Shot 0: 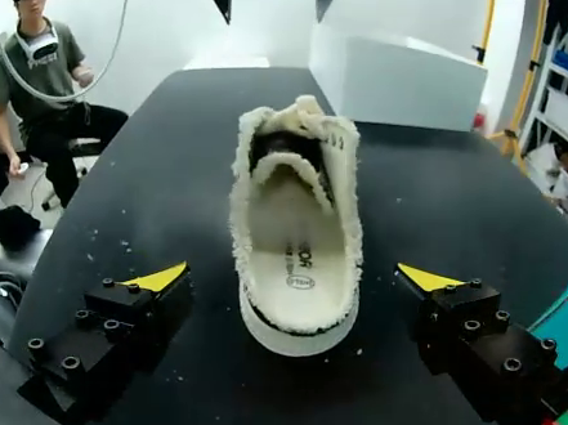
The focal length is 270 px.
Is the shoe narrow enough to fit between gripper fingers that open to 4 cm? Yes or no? no
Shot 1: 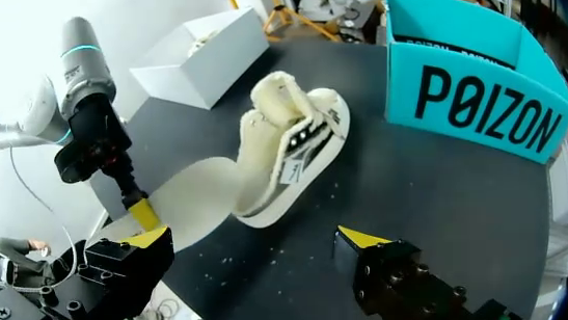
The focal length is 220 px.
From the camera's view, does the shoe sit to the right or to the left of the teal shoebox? left
